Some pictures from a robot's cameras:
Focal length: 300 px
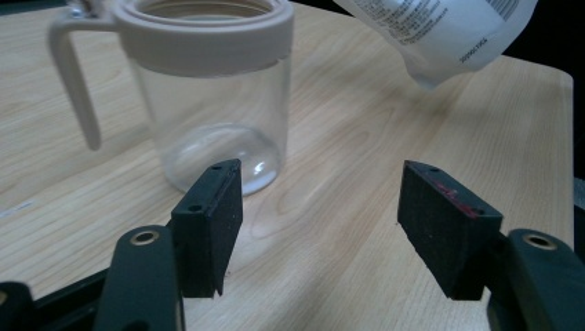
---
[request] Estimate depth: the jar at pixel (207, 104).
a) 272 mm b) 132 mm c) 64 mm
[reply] b
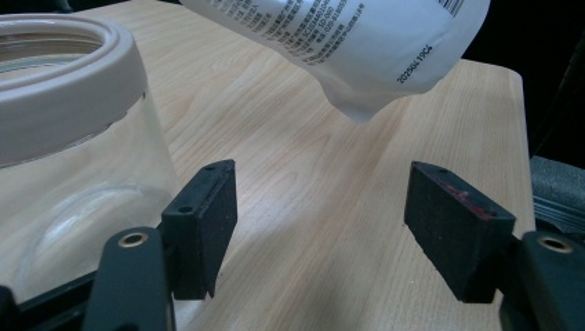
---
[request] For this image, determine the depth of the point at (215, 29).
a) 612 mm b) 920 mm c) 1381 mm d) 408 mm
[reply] d
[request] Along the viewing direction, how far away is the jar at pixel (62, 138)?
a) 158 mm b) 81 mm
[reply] b
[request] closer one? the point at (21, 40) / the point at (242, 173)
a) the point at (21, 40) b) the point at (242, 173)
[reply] a
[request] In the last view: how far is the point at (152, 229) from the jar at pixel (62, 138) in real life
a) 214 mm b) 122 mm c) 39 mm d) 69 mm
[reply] c
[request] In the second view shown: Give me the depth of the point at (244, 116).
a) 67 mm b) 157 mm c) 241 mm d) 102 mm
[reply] c
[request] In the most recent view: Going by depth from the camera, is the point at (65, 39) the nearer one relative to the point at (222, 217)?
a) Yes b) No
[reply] b
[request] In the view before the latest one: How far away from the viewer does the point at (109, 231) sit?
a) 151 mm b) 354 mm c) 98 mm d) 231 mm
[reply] a
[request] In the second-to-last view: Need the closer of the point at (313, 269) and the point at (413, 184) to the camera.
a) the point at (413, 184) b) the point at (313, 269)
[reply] a
